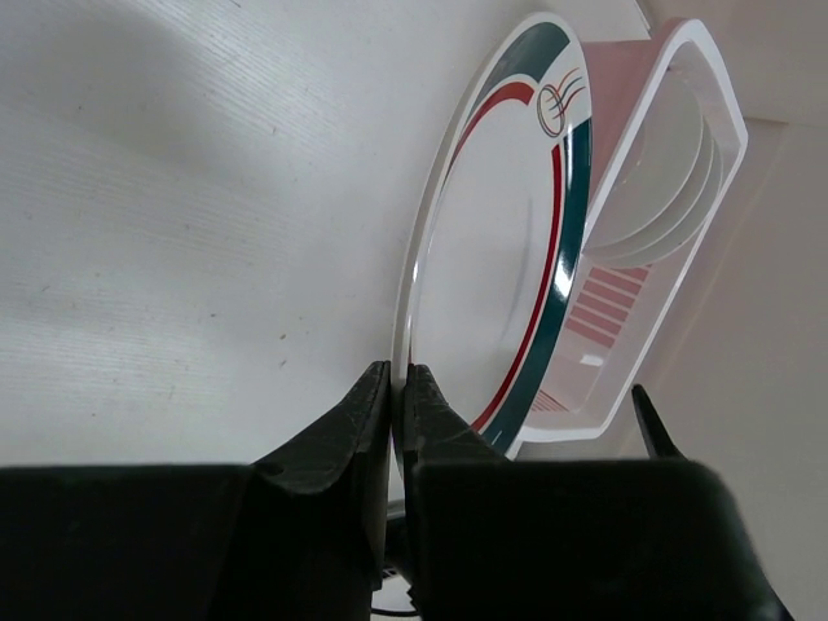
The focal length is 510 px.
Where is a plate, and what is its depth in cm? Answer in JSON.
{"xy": [653, 175], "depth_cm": 44.1}
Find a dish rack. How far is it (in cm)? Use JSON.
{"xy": [619, 307], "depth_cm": 69.1}
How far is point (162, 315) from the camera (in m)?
0.36
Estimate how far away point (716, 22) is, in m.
0.60
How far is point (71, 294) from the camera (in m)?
0.32
